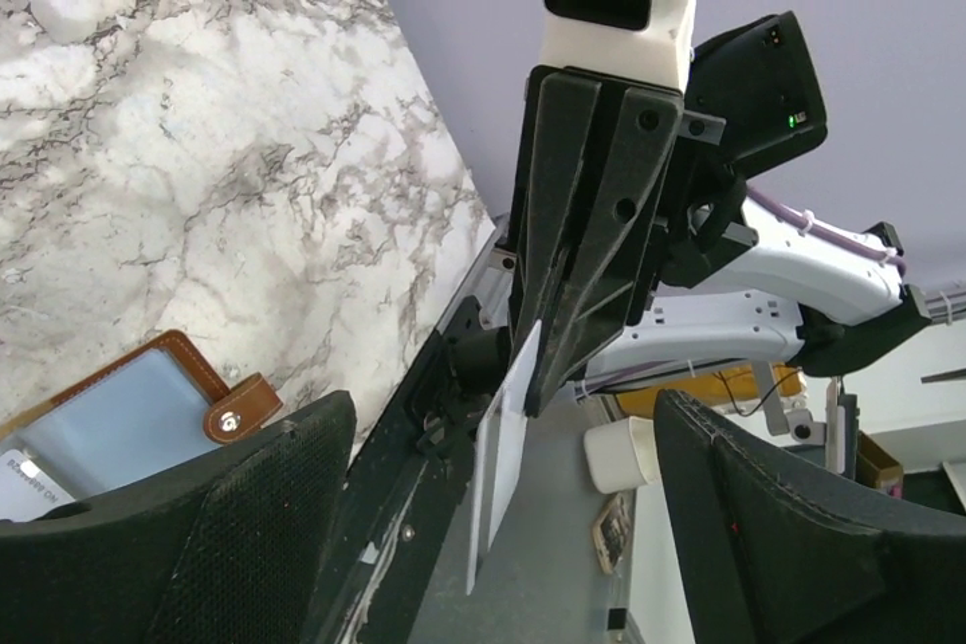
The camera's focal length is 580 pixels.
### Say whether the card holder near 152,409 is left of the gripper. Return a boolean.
True

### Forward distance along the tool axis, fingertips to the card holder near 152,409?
2.4 inches

